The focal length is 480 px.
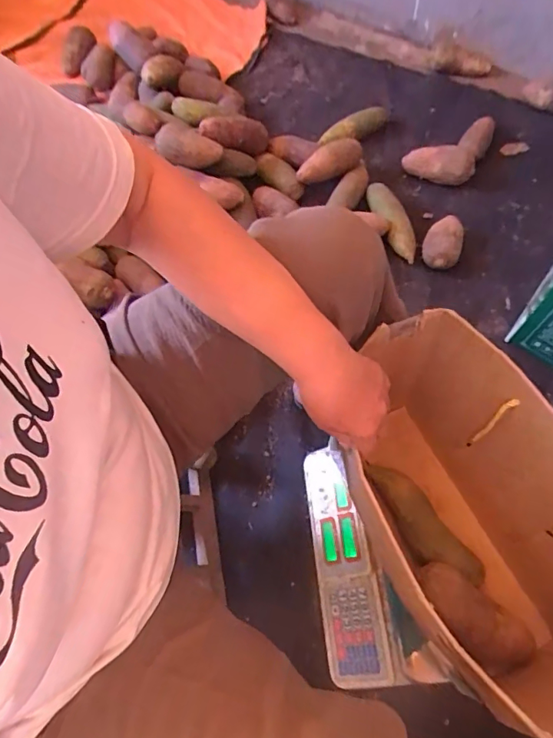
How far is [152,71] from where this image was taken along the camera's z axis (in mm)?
1038

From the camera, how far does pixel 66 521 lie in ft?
0.93

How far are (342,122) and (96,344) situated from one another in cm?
93.0

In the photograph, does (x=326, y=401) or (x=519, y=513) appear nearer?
(x=326, y=401)

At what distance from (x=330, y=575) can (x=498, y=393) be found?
1.197 feet

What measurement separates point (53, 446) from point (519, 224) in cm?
101.4

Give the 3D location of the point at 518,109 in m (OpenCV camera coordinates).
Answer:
(0.542, -0.580, 1.081)

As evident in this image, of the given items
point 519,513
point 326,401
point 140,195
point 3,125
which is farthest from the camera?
point 519,513

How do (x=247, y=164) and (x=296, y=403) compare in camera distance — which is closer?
(x=296, y=403)

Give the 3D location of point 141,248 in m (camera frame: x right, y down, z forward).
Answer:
(-0.108, -0.096, 0.388)

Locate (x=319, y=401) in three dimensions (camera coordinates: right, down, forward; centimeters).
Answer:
(3.6, 2.7, 40.6)

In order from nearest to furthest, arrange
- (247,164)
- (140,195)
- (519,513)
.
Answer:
(140,195) < (519,513) < (247,164)

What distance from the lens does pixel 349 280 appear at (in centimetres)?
41.6

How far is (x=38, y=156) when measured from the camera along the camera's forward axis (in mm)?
277

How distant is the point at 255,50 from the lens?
1175 millimetres

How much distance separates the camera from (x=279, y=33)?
1.24m

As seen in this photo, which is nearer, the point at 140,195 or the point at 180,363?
the point at 140,195

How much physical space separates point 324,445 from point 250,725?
0.49m

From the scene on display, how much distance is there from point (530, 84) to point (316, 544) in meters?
1.09

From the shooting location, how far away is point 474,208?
1.01 m

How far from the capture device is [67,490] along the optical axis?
28.5cm

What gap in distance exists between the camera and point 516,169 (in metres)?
1.07

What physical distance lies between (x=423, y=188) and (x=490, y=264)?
0.729 ft
